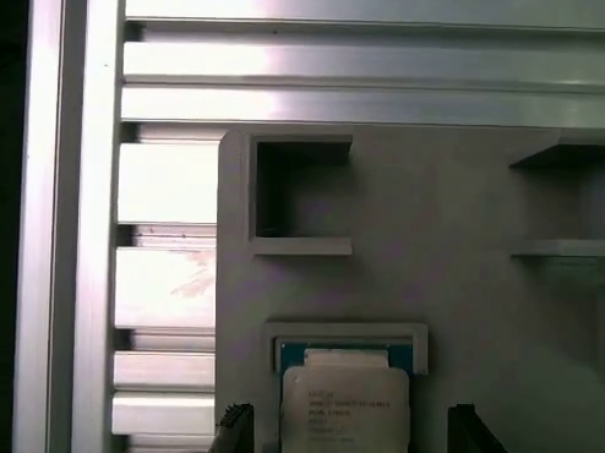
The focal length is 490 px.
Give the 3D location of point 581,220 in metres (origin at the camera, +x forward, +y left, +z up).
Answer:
(0.174, -0.103, 0.002)

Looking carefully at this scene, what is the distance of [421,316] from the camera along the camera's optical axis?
0.583ft

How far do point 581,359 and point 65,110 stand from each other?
0.218m

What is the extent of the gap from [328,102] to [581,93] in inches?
3.90

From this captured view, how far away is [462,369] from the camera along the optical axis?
0.176 meters

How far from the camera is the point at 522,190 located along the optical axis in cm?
17.8

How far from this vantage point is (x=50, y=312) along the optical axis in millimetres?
189

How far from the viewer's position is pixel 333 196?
0.596 feet

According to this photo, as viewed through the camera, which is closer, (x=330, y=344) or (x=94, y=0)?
(x=330, y=344)

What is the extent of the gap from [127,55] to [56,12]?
0.032 m

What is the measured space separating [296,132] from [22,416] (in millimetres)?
151

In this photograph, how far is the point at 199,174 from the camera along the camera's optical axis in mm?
190

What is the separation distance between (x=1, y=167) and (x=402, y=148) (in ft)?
3.639

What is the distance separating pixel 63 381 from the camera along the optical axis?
188 mm

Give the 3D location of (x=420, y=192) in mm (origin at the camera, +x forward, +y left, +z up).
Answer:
(180, -44, 13)

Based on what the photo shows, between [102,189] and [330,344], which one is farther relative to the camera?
[102,189]

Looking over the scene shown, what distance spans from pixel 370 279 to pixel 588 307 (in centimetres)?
8.2

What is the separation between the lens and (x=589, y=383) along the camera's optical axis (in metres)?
0.174

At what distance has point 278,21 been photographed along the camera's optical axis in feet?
0.626

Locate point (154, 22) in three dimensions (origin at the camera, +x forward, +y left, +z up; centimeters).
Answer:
(19.4, 5.8, 8.1)
